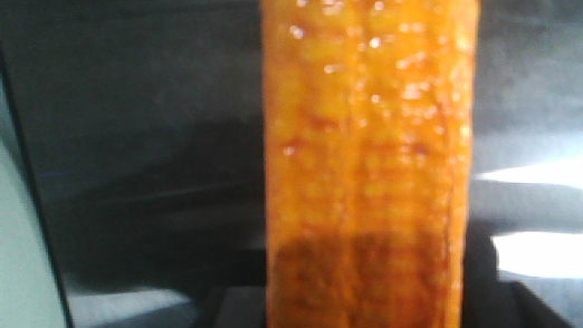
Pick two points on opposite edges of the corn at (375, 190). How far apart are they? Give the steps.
True size ~ 3.5 cm
Edges: (267, 190), (466, 190)
Size in the image = 466 - 267 = 199 px
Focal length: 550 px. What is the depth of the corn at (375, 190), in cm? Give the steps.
Distance = focal length * true size / size in the image = 550 * 3.5 / 199 = 9.7 cm
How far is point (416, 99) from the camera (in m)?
0.090
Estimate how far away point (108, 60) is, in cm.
12.1
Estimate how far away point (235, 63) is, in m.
0.121
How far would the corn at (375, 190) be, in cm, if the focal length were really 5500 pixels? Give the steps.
Distance = focal length * true size / size in the image = 5500 * 3.5 / 199 = 96.7 cm
